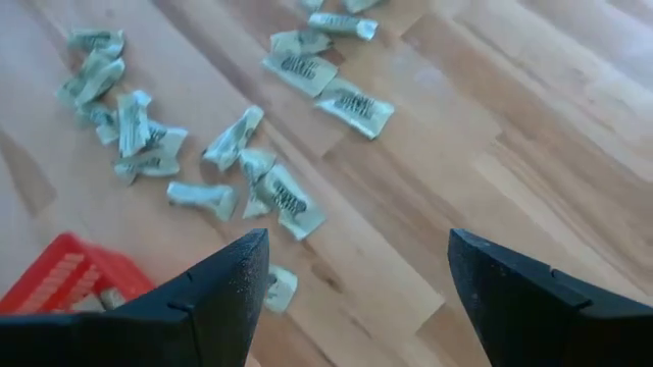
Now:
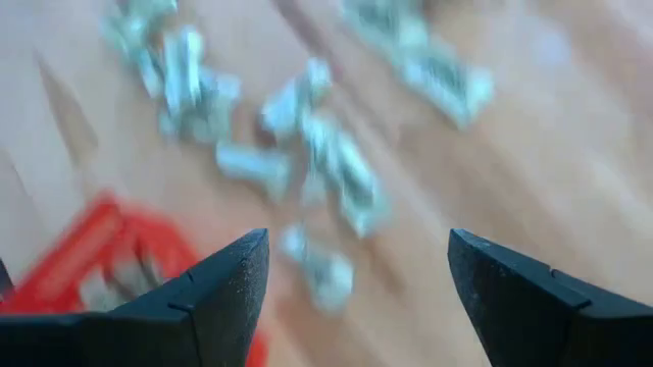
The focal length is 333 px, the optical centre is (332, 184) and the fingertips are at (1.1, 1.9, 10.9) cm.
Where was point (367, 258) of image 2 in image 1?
[307, 260]
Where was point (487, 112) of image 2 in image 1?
[387, 129]
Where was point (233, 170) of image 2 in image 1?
[182, 201]
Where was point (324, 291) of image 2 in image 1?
[273, 293]
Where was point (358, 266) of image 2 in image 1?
[300, 267]
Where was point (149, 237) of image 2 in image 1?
[107, 271]
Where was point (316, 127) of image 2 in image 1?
[253, 156]
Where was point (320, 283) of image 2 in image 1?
[270, 285]
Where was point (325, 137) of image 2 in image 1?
[261, 163]
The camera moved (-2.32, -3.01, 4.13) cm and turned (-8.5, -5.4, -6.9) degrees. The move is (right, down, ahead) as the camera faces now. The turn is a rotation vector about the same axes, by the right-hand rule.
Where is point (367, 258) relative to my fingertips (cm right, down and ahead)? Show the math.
In image 1: (307, 260)
Lens distortion: small
With the camera's turn undone = (307, 260) rotated by (8.5, 5.4, 6.9) degrees = (333, 208)
Disparity in y = 208 - 258 = -50 px
Pixels from centre = 208 - 184 = 24 px
Depth = (focal length · move down - pixels from centre · move ahead) / disparity = (333 · (-3.01) - 24 · 4.13) / (-50) = (-1002.33 - 99.12) / (-50) = -1101.45 / (-50) = 22.0 cm
Right of the camera = (x - centre x) · depth / focal length = (367 - 332) · 22.0 / 333 = 2.3 cm
Down from the camera = (y - centre y) · depth / focal length = (258 - 184) · 22.0 / 333 = 4.9 cm
Offset = (right, down, depth) - fingertips = (2.3, 4.9, 22.0) - (1.1, 1.9, 10.9) = (1.2, 3.0, 11.1) cm
Between the fingers? no
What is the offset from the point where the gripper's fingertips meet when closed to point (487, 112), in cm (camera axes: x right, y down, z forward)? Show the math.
In image 1: (387, 129)
Lens distortion: small
With the camera's turn undone = (387, 129) rotated by (8.5, 5.4, 6.9) degrees = (432, 84)
Disparity in x = 432 - 487 = -55 px
Pixels from centre = 432 - 332 = 100 px
Depth = (focal length · move right - pixels from centre · move ahead) / disparity = (333 · (-2.32) - 100 · 4.13) / (-55) = (-772.56 - 413) / (-55) = -1185.56 / (-55) = 21.6 cm
Right of the camera = (x - centre x) · depth / focal length = (487 - 332) · 21.6 / 333 = 10.1 cm
Down from the camera = (y - centre y) · depth / focal length = (112 - 184) · 21.6 / 333 = -4.7 cm
Offset = (right, down, depth) - fingertips = (10.1, -4.7, 21.6) - (1.1, 1.9, 10.9) = (9.0, -6.6, 10.7) cm
Between the fingers? no
